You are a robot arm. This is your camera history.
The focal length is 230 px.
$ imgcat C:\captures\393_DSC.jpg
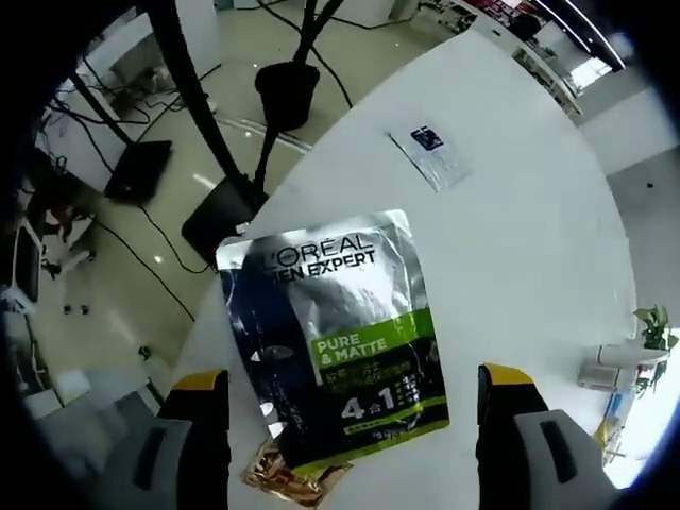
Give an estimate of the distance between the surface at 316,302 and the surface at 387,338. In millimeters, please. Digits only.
46
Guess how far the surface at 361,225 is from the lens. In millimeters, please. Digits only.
133
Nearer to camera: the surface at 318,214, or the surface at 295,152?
surface at 318,214
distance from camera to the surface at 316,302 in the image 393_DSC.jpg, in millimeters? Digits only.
121
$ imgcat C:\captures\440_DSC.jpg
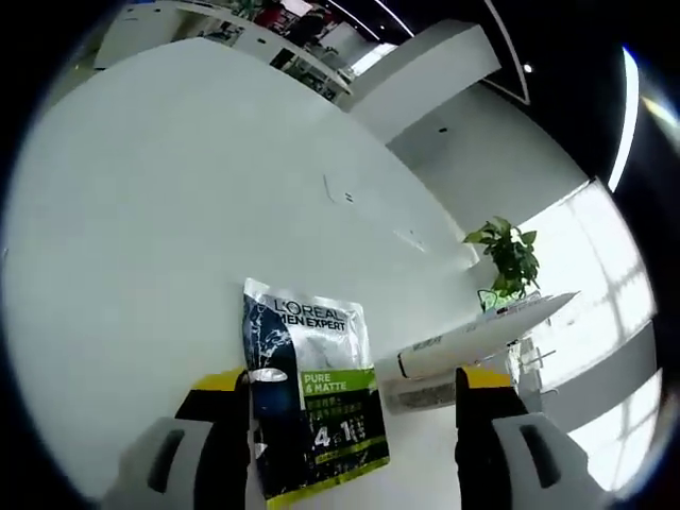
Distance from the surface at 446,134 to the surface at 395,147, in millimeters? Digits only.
816
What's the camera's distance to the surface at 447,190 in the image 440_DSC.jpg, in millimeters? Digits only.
2443
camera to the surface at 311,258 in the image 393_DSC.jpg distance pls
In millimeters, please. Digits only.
124
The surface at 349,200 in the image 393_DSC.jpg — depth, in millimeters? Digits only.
134
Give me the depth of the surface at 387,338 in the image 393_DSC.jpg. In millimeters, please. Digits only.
126
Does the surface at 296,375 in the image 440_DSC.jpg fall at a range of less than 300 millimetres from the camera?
Yes.
